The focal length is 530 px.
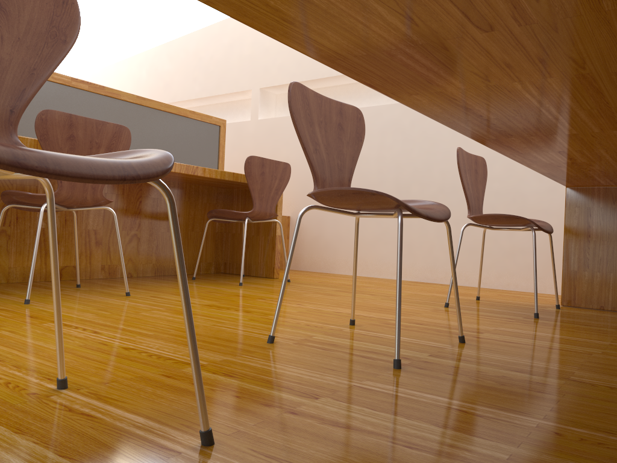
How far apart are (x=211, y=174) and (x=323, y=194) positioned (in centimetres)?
161

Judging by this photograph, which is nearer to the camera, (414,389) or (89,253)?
(414,389)

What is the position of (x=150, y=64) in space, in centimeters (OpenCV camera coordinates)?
(-155, -164, 525)

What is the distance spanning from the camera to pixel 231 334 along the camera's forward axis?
1463mm

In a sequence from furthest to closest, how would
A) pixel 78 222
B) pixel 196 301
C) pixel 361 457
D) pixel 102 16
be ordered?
1. pixel 102 16
2. pixel 78 222
3. pixel 196 301
4. pixel 361 457

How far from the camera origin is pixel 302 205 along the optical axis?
4120 mm

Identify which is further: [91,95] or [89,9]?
[89,9]

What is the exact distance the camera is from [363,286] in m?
3.03

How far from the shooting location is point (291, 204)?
165 inches

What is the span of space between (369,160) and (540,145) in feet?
7.66

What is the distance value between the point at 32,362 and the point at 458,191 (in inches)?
111

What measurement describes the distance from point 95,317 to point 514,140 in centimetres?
133

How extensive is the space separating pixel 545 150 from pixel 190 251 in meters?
2.29

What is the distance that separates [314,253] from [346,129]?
2.47 m

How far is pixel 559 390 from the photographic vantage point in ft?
3.44

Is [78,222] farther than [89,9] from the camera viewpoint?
No

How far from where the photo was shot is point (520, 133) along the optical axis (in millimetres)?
1331

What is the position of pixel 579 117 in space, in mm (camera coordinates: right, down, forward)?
(577, -243, 1135)

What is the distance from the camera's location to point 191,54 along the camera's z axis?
491cm

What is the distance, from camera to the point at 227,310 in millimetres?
1896

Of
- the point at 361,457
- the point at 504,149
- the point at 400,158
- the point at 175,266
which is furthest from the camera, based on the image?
the point at 400,158

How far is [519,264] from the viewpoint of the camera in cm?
317

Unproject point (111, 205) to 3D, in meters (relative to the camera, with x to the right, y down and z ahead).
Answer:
(-1.05, -0.14, 2.85)
